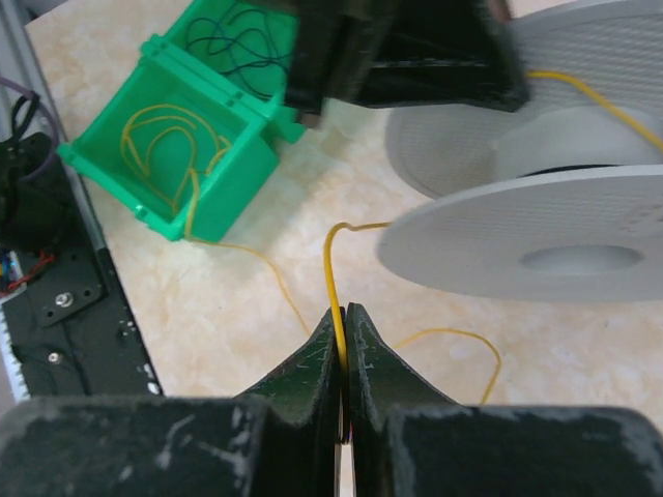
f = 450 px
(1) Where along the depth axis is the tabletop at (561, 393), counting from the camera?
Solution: about 13.5in
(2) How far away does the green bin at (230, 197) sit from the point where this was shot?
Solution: about 15.5in
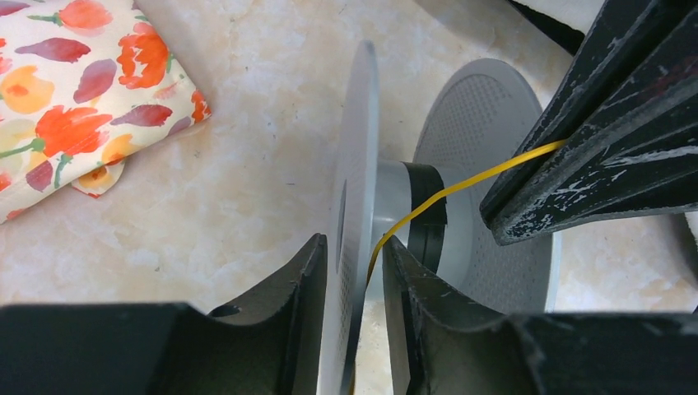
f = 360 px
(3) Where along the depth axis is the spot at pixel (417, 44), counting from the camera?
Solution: about 13.1in
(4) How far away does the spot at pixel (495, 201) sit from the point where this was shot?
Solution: about 4.2in
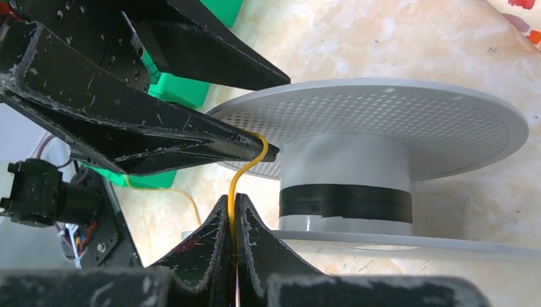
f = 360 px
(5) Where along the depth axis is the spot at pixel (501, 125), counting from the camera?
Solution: about 6.8in
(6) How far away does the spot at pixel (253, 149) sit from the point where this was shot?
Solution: about 6.8in
